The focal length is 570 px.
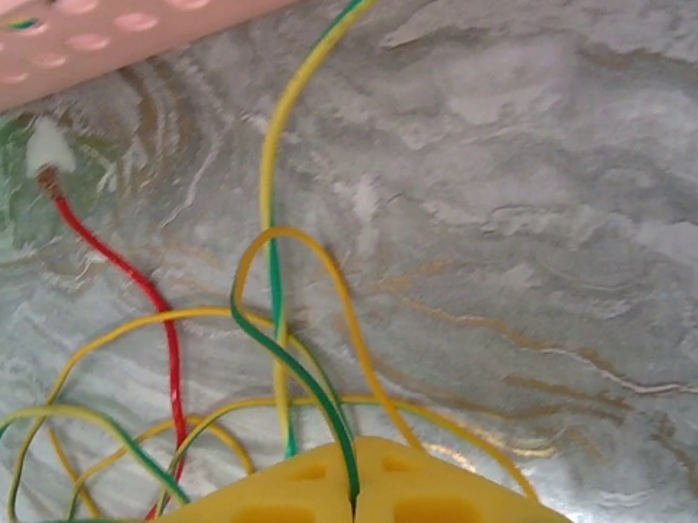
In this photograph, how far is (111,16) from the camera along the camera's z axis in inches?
4.32

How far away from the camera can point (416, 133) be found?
116 mm

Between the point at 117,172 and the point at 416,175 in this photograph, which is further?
the point at 117,172

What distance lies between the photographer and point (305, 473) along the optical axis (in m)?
0.08

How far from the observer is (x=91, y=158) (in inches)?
6.23

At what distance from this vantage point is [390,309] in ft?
0.40

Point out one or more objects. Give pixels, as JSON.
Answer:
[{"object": "green-and-yellow striped cable", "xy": [295, 369]}]

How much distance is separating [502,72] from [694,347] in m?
0.06

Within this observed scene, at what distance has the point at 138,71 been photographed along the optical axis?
14.8cm

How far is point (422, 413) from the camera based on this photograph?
0.12 m

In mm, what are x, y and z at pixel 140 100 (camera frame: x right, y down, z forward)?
(-55, -43, 148)

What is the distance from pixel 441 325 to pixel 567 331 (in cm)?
2.5

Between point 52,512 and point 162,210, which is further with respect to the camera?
point 52,512

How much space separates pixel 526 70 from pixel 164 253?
0.326 ft

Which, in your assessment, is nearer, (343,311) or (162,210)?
(343,311)

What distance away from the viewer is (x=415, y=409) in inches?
4.73

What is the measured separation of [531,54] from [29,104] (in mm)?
145

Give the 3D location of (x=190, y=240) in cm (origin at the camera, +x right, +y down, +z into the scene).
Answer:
(-4.1, -0.5, 14.5)
